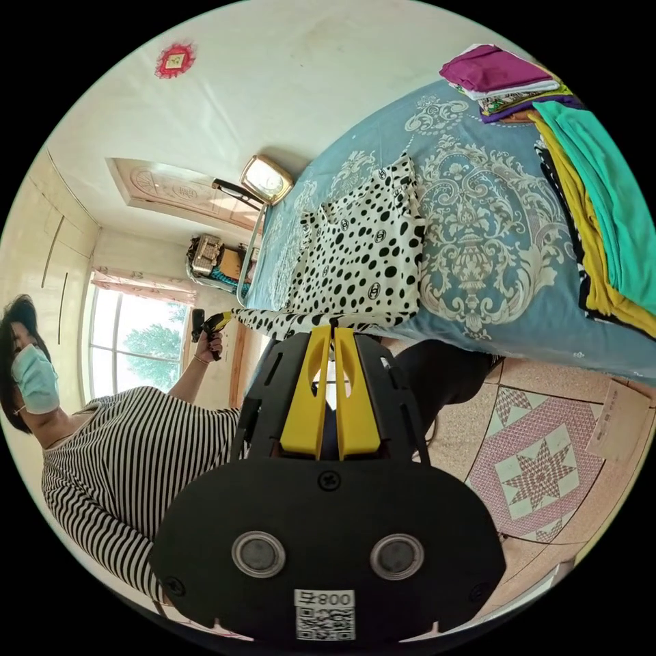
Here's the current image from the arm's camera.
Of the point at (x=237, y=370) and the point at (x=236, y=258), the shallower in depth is the point at (x=236, y=258).
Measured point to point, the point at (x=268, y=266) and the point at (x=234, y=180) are 1.18 meters apart.
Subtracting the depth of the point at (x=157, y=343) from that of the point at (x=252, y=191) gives -1.82 meters.
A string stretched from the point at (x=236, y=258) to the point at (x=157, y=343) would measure 2.73 meters.
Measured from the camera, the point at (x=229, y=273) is 3.30 meters away.
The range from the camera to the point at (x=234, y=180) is 1.49 meters.
